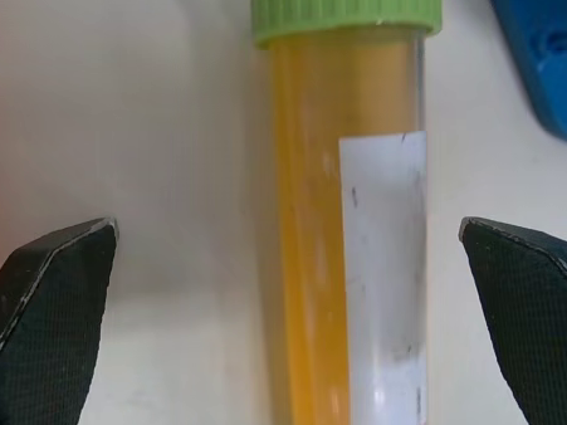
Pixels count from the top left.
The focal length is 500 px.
Which one is deeper in the image, the loose tube seen at (352, 229) or the point at (474, 175)? Answer: The point at (474, 175)
Tell me how far into the scene the point at (37, 38) sits, measured from the camera. In inches, please. Answer: Approximately 3.6 in
Can you tell how far the point at (292, 157) is from the camera in inches? Answer: Approximately 3.6 in
Please give distance of the loose tube seen at (352, 229) from the point at (474, 175). In inches, please. Answer: Approximately 1.8 in
Give the depth of the point at (419, 76) relative to the camera. In inches, please. Answer: Approximately 3.7 in
Tell me how much more distant the point at (138, 389) is than the point at (299, 35). In inches, please. Answer: Approximately 0.8 in
